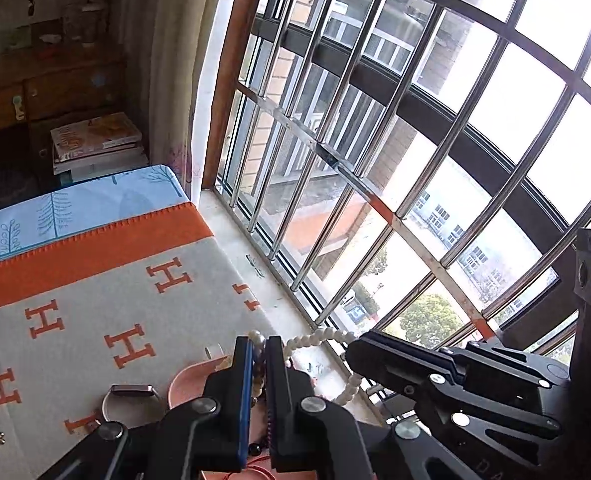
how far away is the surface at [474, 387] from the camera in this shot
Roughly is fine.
Around 4 inches

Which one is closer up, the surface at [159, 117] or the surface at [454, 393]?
The surface at [454, 393]

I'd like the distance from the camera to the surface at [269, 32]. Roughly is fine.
Around 26 inches

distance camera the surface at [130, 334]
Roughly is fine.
Around 12 inches

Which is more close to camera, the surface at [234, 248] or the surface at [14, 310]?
The surface at [14, 310]

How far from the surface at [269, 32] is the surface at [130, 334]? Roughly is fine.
Around 30 inches

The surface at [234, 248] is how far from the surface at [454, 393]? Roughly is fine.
Around 34 inches

